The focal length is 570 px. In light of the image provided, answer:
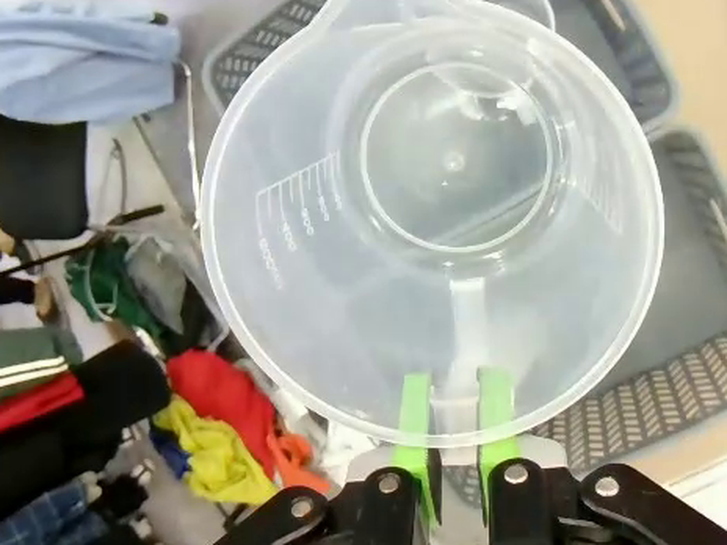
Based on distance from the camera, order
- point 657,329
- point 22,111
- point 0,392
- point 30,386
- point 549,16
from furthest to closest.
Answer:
point 22,111 > point 30,386 > point 0,392 > point 657,329 > point 549,16

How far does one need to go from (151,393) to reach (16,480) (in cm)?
51.4

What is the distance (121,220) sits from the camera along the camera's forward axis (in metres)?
1.643

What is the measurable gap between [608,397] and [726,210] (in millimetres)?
228

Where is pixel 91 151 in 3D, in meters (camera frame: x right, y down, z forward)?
(-0.963, -0.417, 1.821)

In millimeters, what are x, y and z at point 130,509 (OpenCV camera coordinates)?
(-925, 929, 1983)

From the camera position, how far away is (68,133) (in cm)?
129.9

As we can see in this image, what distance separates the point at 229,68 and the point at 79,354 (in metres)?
0.911

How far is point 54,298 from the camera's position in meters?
1.974

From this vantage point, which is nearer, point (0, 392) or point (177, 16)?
point (0, 392)

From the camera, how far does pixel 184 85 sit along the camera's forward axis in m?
1.605

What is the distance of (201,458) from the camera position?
1.556 meters

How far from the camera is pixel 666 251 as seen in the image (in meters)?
0.465

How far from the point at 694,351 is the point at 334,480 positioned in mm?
1384

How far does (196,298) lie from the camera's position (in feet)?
5.238

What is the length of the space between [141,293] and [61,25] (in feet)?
2.692

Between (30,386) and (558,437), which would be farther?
(30,386)

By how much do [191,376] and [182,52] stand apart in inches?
38.11

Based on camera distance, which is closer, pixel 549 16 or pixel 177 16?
pixel 549 16

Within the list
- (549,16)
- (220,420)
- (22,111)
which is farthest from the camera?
(220,420)

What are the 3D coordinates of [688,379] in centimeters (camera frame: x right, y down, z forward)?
(28.2, 9.7, 43.6)

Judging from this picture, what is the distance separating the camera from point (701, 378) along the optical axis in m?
0.426

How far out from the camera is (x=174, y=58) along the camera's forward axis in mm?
1425
